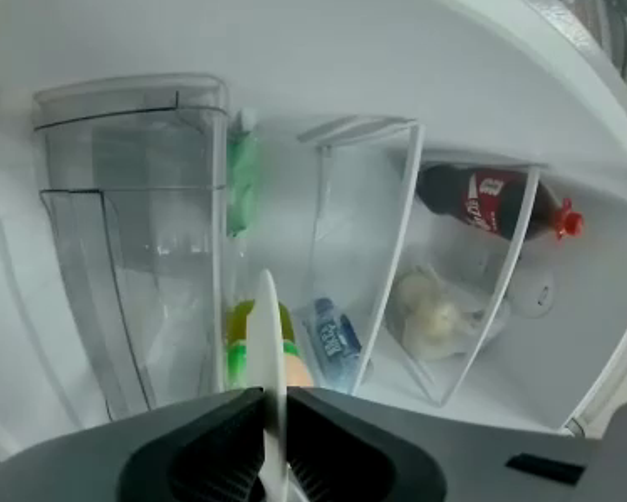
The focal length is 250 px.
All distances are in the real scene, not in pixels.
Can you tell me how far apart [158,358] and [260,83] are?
240 mm

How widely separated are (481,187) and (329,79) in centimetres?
33.4

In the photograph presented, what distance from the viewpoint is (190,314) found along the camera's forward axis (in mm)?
190

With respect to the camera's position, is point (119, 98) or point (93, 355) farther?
point (93, 355)

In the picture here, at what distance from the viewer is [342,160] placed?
1.597 feet

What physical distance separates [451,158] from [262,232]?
0.369 m

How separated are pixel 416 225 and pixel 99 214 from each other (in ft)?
1.924

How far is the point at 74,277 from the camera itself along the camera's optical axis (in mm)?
147

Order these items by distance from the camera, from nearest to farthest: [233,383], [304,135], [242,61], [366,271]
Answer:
[242,61] < [233,383] < [304,135] < [366,271]

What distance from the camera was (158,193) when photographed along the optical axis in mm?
150

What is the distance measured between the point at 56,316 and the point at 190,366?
0.428ft

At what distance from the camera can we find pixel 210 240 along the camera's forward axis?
0.585ft

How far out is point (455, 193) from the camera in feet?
1.379

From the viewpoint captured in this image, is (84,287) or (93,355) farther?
(93,355)

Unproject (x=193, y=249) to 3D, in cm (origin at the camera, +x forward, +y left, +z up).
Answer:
(17.5, 8.9, 0.2)

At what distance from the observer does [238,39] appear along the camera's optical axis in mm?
94

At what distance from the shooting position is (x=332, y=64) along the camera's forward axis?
0.403ft

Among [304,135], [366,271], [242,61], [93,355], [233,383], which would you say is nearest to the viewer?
[242,61]

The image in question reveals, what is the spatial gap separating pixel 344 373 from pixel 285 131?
39.9 cm

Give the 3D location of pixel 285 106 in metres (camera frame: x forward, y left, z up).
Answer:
(0.220, 0.023, 0.136)

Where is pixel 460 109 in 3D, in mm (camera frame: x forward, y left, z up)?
(164, -109, 102)

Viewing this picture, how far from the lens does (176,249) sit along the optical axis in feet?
0.555

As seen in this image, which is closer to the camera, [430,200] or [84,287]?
[84,287]
